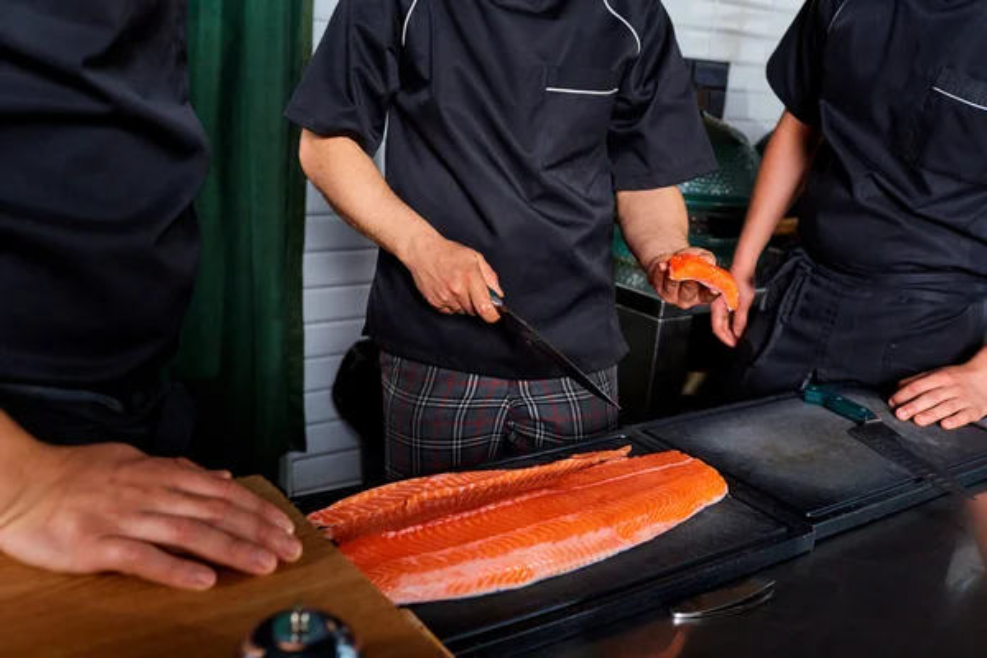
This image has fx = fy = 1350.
Where along the depth axis is the knife located at column 884, row 440, counting from the camera (metres)? Tell me briefly. 2.01 meters or so.
distance camera the raw salmon fillet located at column 538, row 530
(in metres) Tell me briefly. 1.67 meters from the camera.
what's the real distance the knife located at column 884, row 440 to the plaid patterned pant located at column 481, row 417
(in metres) Tell me briefly. Best guess: 0.62 meters.
